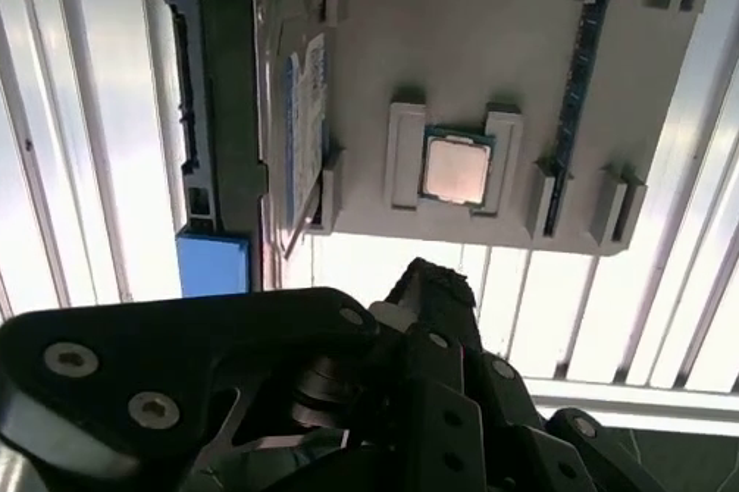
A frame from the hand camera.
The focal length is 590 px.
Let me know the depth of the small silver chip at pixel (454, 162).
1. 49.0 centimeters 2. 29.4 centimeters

2.

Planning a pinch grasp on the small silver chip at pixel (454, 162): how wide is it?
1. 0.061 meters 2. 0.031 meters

2.

